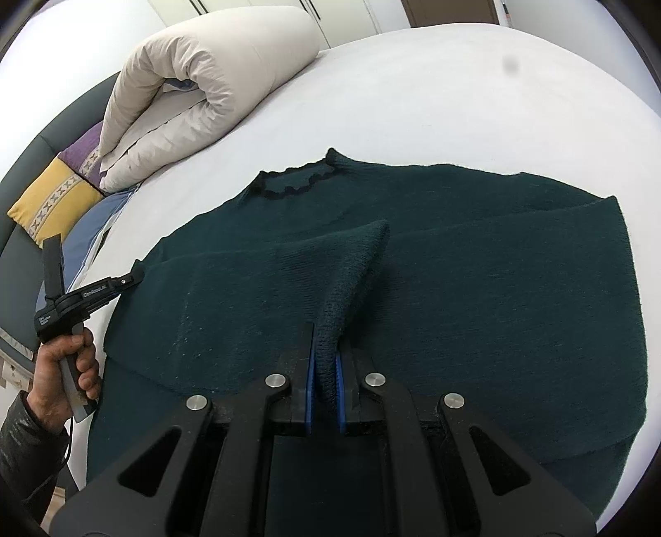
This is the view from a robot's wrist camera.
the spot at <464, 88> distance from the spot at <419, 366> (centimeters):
35
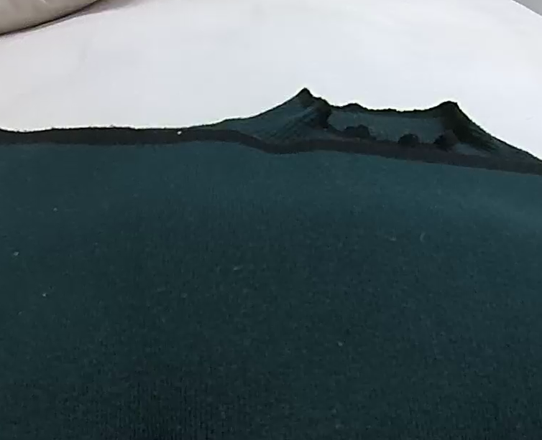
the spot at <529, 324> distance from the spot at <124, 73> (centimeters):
28
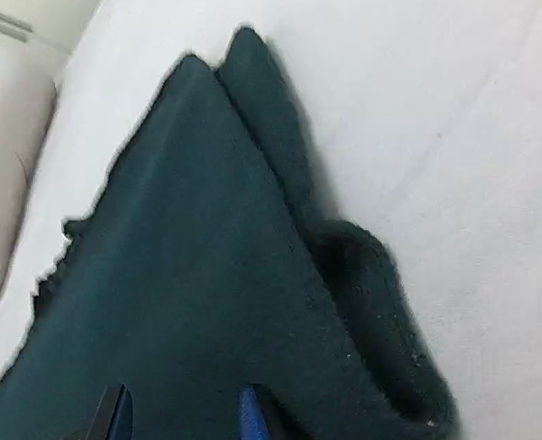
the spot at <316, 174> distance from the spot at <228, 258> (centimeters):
5
